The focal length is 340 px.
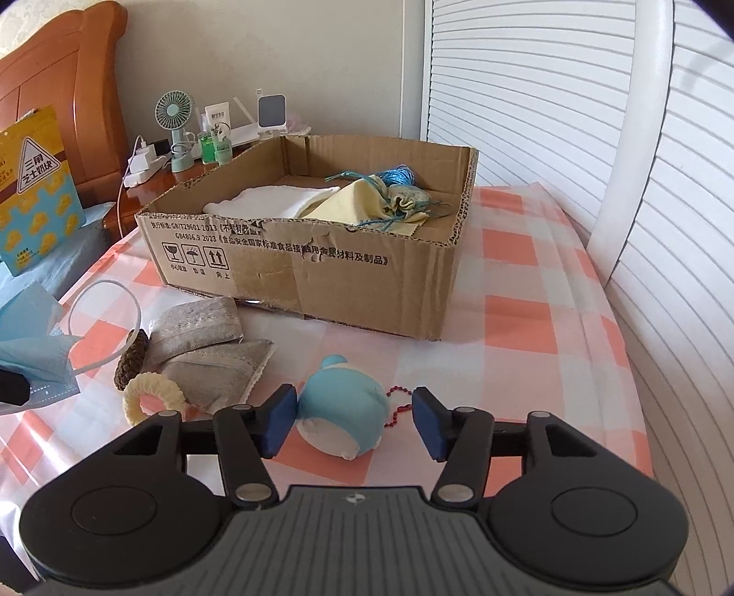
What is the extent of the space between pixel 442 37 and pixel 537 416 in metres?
0.932

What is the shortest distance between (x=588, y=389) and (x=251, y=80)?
102.9 centimetres

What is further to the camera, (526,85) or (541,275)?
(526,85)

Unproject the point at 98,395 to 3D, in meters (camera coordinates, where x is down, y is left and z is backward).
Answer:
(0.061, 0.194, -0.200)

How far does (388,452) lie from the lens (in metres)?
0.175

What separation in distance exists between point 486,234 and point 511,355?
162mm

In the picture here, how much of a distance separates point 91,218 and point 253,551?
90.7cm

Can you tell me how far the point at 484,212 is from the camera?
1.199ft

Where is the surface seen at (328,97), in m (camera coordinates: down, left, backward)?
(-0.631, 0.078, -0.852)

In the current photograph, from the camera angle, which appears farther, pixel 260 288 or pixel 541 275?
pixel 541 275

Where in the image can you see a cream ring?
(153,397)

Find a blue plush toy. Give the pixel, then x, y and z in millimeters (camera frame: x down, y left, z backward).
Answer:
[341, 408], at (35, 5, -124)

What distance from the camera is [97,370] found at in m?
0.218

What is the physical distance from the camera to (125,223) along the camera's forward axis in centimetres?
58.2

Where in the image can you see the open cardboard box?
(320,285)

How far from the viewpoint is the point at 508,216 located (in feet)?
1.185

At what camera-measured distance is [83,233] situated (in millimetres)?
578

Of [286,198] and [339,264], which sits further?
[286,198]

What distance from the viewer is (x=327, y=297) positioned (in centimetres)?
22.5

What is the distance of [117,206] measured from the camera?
56.9cm
